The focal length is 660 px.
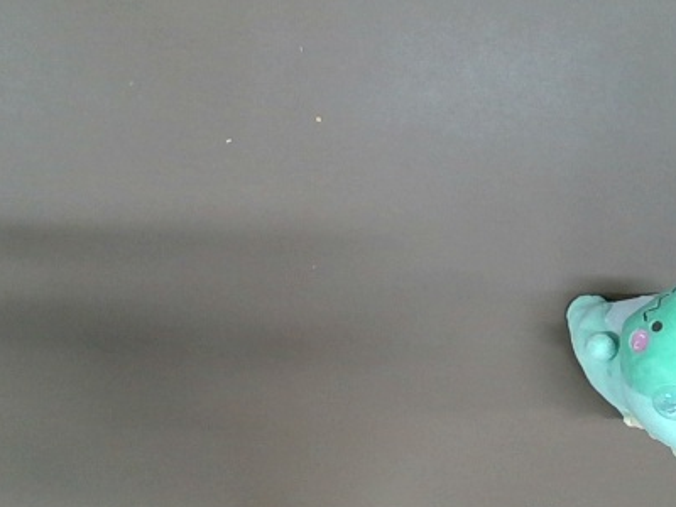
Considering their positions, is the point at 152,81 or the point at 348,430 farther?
the point at 348,430

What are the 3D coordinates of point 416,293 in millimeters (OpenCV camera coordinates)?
(75, 38, 615)

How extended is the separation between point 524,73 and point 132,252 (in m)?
0.39

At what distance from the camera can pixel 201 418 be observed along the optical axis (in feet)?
2.14

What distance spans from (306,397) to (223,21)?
1.165ft

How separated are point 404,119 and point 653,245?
0.26 m

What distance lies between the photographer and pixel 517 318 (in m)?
0.61

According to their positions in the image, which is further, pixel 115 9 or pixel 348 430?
pixel 348 430

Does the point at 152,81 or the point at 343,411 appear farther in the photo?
the point at 343,411

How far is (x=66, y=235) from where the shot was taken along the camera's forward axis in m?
0.63

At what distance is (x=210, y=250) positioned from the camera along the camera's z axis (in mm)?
622

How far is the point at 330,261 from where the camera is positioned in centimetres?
61.6

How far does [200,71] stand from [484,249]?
0.987 ft

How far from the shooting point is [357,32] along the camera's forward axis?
22.77 inches

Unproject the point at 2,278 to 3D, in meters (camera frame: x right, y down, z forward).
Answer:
(-0.319, 0.024, 0.641)

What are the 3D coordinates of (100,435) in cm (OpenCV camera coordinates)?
(-23.8, 18.3, 66.4)

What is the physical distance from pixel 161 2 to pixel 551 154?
36.8cm

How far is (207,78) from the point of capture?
595 mm

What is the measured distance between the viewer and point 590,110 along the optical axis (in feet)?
1.88

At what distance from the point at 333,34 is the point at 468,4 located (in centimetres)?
11.9

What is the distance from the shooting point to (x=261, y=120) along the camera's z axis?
598 millimetres
